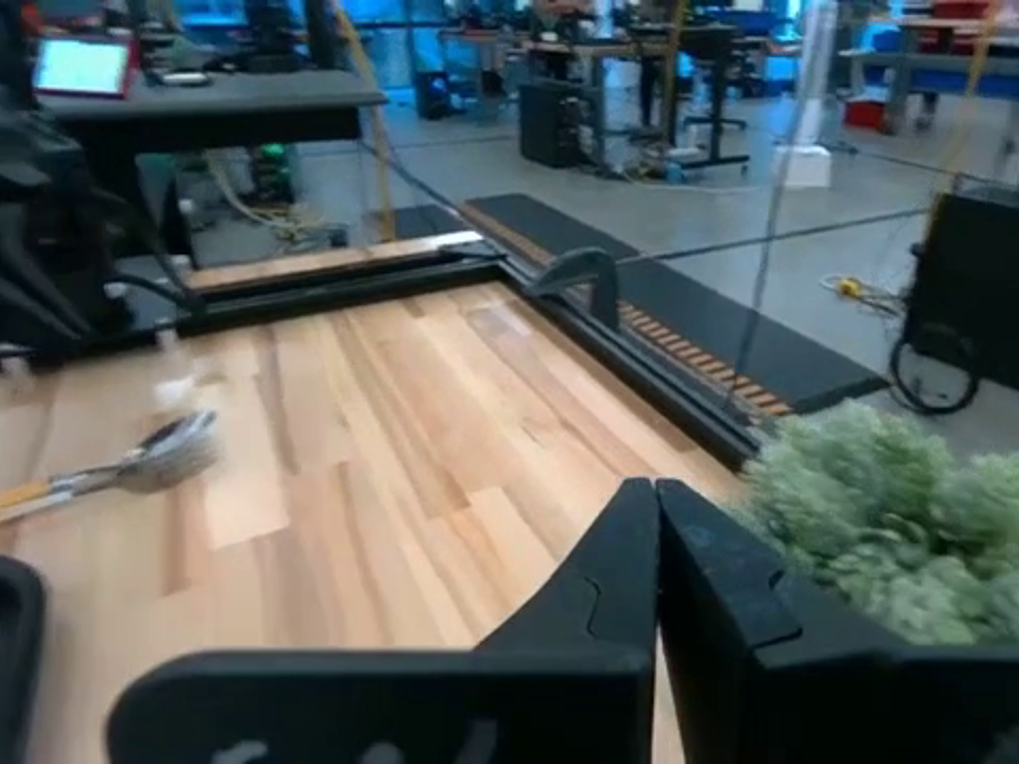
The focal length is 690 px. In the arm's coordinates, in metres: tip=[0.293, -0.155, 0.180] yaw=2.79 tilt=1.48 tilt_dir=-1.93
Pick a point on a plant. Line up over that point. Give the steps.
Plant: pixel (960, 550)
Where the gripper would land: below the image
Gap right in the image ≈ 0.098 m
Gap up in the image ≈ 0.069 m
Image right, in the arm's axes = (cos(yaw), sin(yaw)) = (cos(2.79), sin(2.79)) = (-0.939, 0.344)
Image up, in the arm's axes = (-sin(yaw), cos(yaw)) = (-0.344, -0.939)
Move = gap right × image right + gap up × image up = 0.098 × (-0.939, 0.344) + 0.069 × (-0.344, -0.939) = (-0.116, -0.031) m
Target = tip + move = (0.293, -0.155) + (-0.116, -0.031) = (0.177, -0.186) m
Distance to move = √((-0.116)² + (-0.031)²) = 0.120 m
Lined up before the move (within 0.02 m)? 0.120 ≥ 0.02, so no
